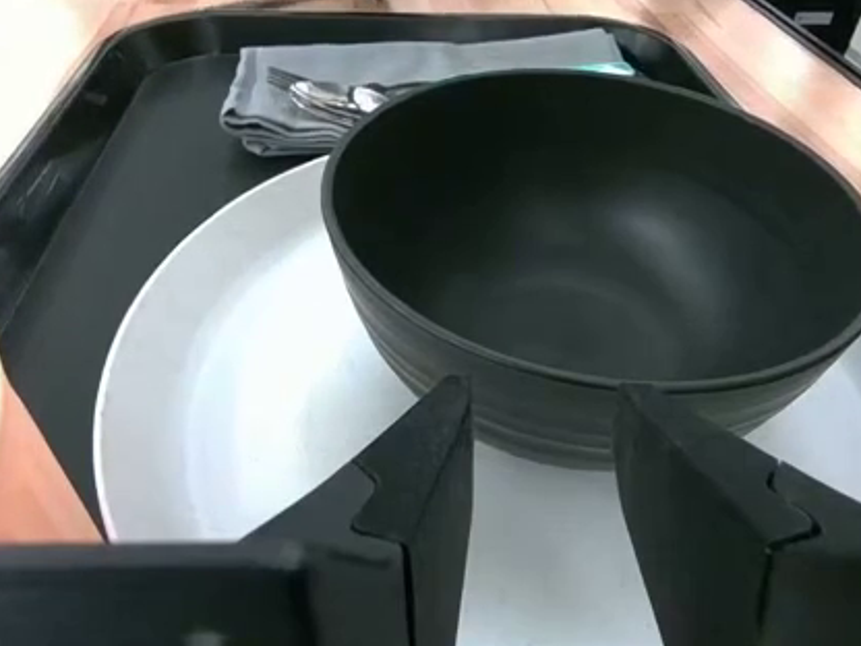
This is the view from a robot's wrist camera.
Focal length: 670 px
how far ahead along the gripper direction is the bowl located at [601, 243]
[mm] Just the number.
146
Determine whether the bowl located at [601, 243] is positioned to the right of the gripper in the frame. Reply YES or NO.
YES
